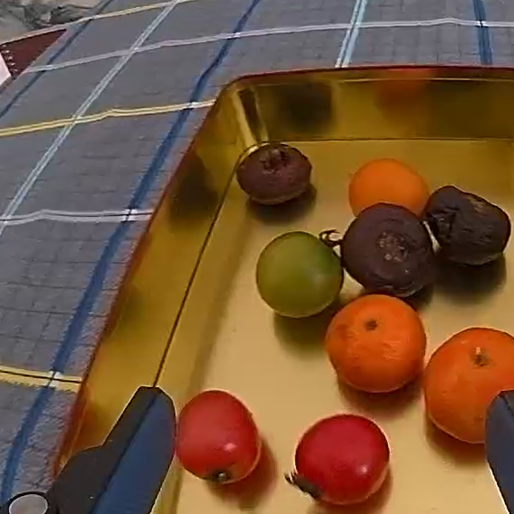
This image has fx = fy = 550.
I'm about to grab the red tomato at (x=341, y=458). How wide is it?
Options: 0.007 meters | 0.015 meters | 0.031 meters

0.031 meters

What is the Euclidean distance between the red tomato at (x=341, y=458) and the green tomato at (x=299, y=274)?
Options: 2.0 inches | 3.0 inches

3.0 inches

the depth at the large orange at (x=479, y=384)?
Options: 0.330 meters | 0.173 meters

0.173 meters

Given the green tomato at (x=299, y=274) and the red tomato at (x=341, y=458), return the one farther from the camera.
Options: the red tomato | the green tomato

the green tomato

